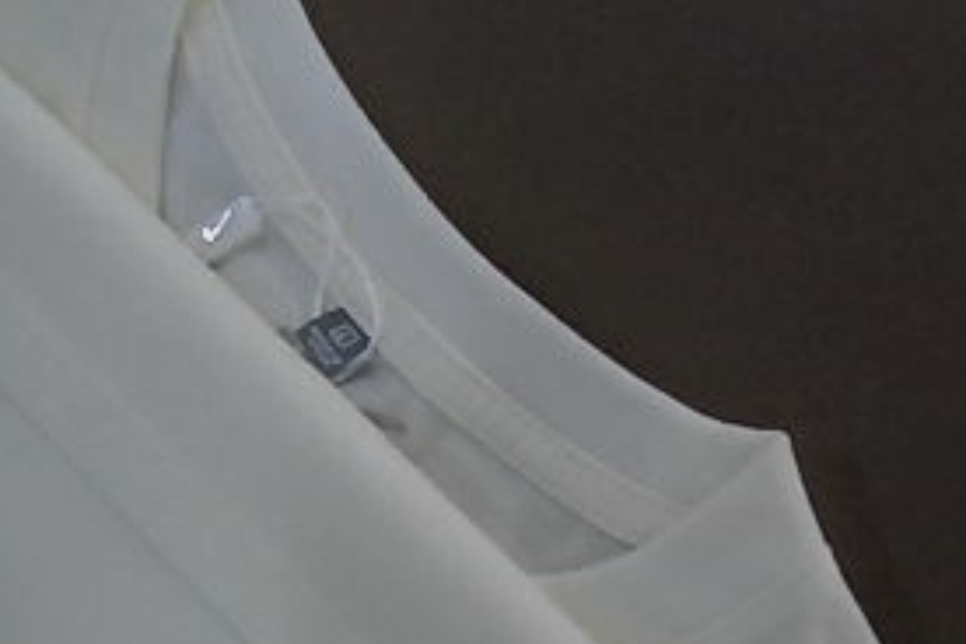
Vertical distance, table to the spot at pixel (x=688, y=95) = 0.000 metres
